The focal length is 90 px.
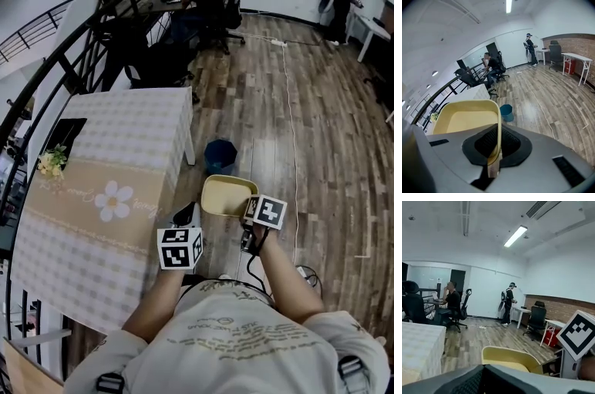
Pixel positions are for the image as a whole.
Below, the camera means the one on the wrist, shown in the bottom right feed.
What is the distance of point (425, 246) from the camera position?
2.966 metres

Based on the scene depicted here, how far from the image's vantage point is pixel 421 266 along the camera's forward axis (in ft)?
13.068

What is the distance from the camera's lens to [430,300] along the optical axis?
2.021m

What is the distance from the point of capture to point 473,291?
3.799 metres

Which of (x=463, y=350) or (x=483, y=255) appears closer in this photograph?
(x=463, y=350)

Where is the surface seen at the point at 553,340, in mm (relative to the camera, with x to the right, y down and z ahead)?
(1605, 1123, 2356)

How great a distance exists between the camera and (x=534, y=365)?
0.696ft

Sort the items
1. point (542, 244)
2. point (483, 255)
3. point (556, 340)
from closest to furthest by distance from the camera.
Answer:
1. point (556, 340)
2. point (542, 244)
3. point (483, 255)

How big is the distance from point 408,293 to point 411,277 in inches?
187.85

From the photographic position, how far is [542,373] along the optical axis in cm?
15.7

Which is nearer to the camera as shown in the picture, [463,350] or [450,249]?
[463,350]

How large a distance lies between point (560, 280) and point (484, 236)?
3.264 meters

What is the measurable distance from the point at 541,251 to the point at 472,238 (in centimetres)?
275.1

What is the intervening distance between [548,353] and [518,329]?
1.497m

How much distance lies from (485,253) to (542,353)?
3.997 meters

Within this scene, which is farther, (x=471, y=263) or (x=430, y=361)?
(x=471, y=263)

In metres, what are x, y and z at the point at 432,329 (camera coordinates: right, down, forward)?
(-0.477, 0.219, 0.552)

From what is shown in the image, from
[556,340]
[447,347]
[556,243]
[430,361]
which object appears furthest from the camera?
[556,243]

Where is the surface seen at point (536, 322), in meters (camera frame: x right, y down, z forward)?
(1.214, 0.759, 2.876)

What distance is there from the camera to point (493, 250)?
393.4 cm

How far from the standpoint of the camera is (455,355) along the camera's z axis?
1237 mm

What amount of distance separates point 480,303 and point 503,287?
125.2cm

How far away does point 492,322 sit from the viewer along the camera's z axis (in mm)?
3613
